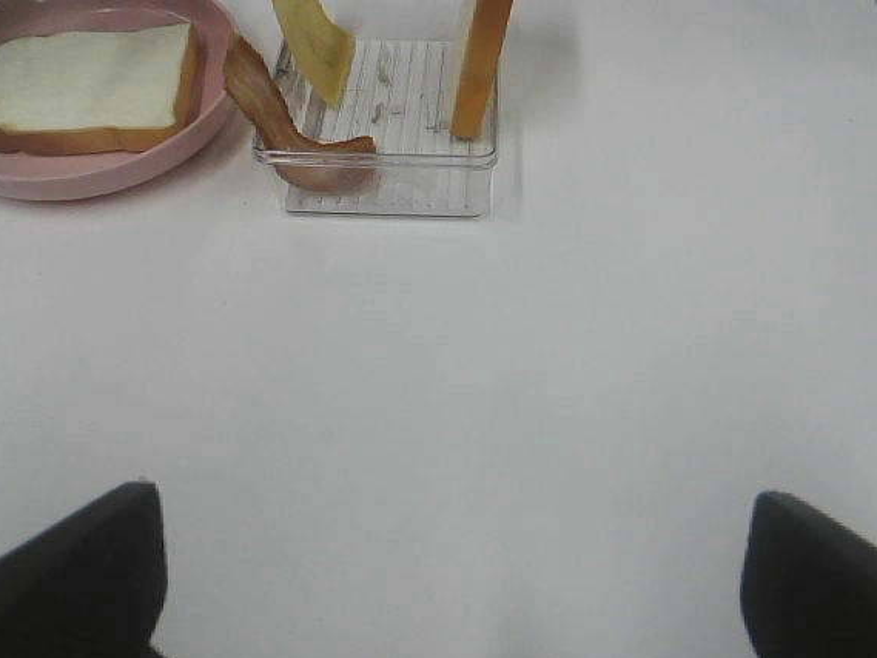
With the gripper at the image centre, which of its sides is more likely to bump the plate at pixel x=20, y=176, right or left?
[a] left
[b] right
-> a
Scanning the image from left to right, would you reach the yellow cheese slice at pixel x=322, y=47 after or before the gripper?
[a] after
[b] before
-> b
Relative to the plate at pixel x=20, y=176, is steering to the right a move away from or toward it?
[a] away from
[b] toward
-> a
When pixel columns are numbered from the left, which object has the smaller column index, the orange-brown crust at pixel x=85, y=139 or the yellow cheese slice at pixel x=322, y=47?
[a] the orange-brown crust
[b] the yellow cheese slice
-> a
